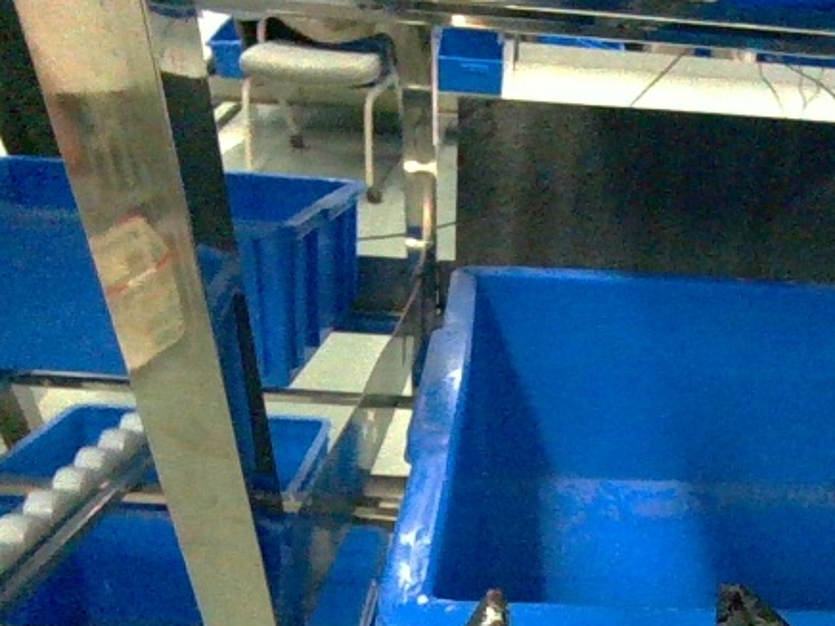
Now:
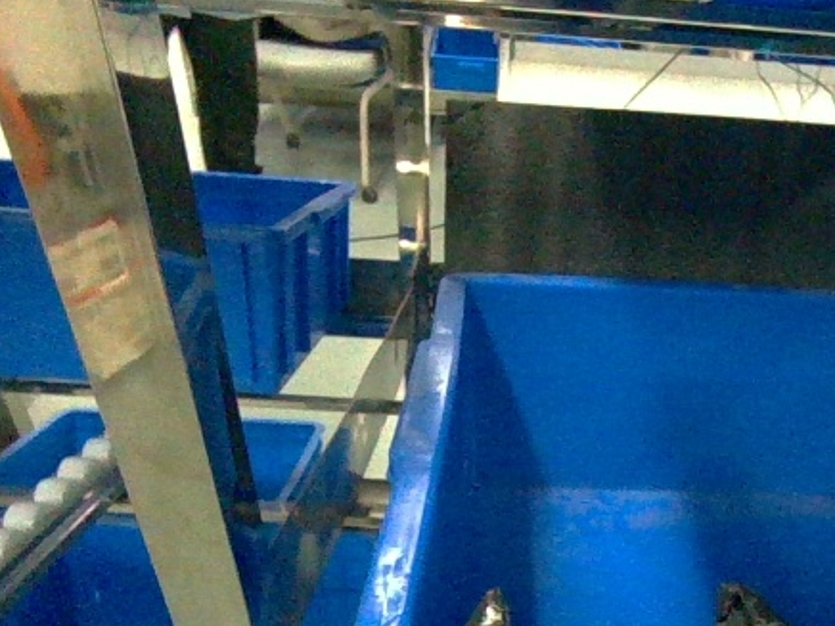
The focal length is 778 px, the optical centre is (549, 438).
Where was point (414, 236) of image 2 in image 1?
[421, 235]
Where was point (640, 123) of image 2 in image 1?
[646, 121]
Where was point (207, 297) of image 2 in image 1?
[233, 287]
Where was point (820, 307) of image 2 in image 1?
[822, 300]
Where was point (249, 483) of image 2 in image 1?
[270, 469]
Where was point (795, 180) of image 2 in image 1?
[798, 177]
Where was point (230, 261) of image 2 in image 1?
[244, 256]
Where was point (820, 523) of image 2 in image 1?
[822, 513]
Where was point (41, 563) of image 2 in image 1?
[58, 550]
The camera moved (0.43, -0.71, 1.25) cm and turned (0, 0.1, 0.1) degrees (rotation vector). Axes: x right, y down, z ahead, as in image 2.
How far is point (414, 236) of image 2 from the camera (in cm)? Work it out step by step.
Match in image 1: (421, 235)
Lens distortion: small
Without the rotation = (421, 235) rotated by (0, -0.1, -0.1) degrees = (419, 235)
Parallax in x = 419 − 414 = 5 px, too small to triangulate
Depth by eye ≈ 97.1 cm
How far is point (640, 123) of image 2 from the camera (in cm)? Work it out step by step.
Match in image 1: (646, 121)
Lens distortion: small
Without the rotation = (646, 121) rotated by (0, -0.1, -0.1) degrees = (644, 121)
Parallax in x = 644 − 640 = 4 px, too small to triangulate
Depth by eye ≈ 48.3 cm
